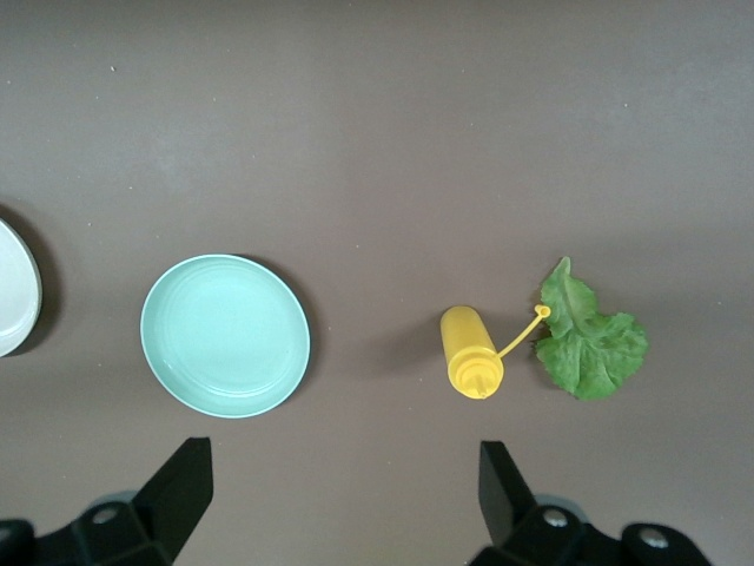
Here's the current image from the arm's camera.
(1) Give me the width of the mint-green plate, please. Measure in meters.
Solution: 0.197 m
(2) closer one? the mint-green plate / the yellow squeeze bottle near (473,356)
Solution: the yellow squeeze bottle
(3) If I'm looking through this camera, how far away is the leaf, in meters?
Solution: 0.517 m
